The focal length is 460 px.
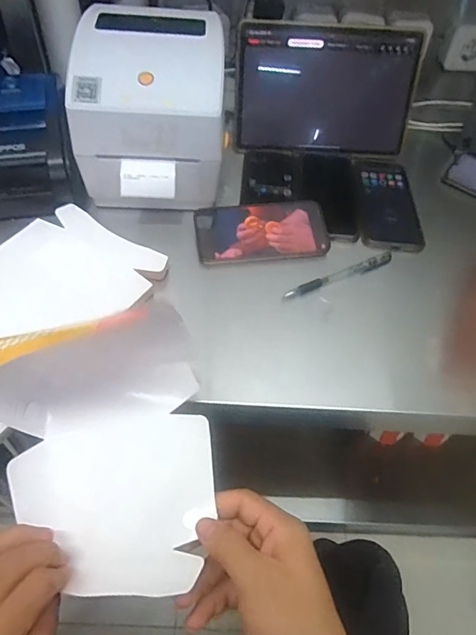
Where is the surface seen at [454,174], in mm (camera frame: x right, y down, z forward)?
(316, -209, 678)

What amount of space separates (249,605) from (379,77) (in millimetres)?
643

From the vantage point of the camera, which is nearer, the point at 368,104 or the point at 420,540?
the point at 368,104

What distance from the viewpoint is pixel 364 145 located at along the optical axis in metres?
0.68

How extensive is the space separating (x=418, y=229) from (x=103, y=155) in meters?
0.40

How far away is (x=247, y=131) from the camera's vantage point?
26.54 inches

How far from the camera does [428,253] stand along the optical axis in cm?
66.0

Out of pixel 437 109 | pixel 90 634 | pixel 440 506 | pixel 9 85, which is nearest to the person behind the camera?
pixel 9 85

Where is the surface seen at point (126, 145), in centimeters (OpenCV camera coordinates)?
(-12.6, -19.4, 52.4)

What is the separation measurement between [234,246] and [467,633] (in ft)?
3.64

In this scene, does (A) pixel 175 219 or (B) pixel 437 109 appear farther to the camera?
(B) pixel 437 109

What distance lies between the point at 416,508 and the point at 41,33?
47.47 inches

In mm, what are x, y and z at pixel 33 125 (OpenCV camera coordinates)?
(-250, -234, 566)

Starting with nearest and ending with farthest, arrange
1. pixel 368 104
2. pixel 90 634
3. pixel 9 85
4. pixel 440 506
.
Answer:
1. pixel 9 85
2. pixel 368 104
3. pixel 90 634
4. pixel 440 506

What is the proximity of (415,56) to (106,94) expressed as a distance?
41.3 centimetres

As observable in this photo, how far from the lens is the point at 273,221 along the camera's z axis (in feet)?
1.90

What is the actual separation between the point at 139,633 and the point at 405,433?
73.9 centimetres

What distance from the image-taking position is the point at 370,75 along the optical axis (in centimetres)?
63.8

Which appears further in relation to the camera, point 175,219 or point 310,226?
point 175,219

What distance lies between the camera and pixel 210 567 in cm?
34.9

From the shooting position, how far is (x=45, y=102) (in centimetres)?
56.5

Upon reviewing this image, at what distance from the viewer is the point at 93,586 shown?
361mm

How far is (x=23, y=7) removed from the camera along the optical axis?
2.081 ft
